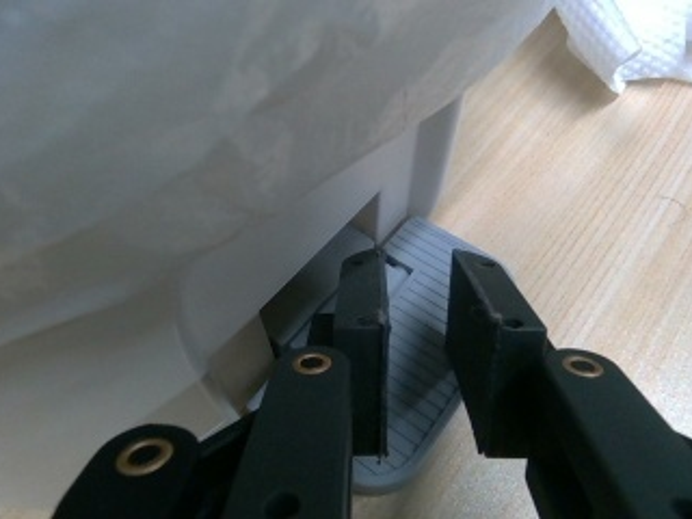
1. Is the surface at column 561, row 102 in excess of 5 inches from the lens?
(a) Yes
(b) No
a
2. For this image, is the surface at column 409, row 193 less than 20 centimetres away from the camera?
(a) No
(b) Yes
b
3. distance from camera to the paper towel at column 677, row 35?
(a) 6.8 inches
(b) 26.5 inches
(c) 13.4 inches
a
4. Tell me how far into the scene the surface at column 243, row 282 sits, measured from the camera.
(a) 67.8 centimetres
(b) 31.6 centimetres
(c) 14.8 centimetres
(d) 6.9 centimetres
d
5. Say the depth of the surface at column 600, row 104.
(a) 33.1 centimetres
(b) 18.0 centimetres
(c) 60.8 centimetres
b
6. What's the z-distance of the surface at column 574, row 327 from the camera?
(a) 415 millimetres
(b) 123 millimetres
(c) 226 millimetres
b
